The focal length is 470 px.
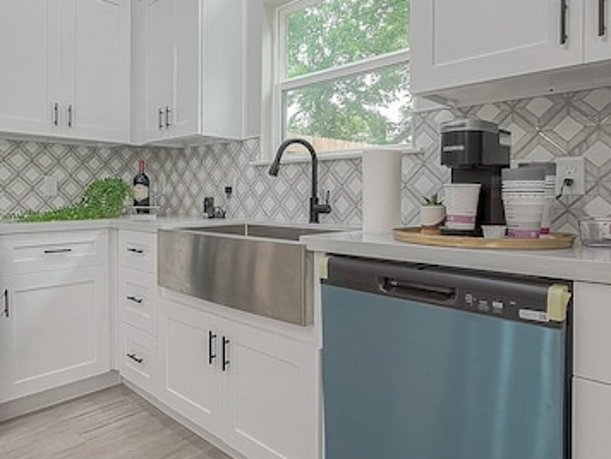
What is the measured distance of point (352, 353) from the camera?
1468mm

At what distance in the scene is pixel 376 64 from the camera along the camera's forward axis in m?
2.23

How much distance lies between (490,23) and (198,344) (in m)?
1.61

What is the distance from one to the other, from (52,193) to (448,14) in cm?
254

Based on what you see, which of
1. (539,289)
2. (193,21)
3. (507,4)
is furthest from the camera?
(193,21)

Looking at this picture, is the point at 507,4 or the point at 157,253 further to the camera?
the point at 157,253

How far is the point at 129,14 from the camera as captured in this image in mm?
2895

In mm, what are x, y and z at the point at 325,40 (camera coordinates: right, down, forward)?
(93, -1008, 2467)

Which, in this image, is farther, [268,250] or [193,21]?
[193,21]

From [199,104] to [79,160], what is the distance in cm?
110

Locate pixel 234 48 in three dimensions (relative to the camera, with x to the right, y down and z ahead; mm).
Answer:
(-429, -1067, 2674)

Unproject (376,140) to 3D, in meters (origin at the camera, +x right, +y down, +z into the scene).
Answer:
(0.32, -0.43, 2.26)

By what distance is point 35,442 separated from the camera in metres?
2.04

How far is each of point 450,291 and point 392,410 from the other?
402 millimetres

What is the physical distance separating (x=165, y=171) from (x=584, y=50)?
2682mm

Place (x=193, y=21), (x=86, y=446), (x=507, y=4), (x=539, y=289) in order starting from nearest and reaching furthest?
(x=539, y=289)
(x=507, y=4)
(x=86, y=446)
(x=193, y=21)

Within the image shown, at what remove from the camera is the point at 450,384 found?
1265 mm

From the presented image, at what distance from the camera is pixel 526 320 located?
1.14m

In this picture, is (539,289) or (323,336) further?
(323,336)

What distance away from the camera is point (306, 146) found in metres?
2.26

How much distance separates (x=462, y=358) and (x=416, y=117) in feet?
3.69

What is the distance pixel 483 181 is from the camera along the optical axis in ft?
5.13

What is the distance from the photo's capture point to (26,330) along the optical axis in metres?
2.25
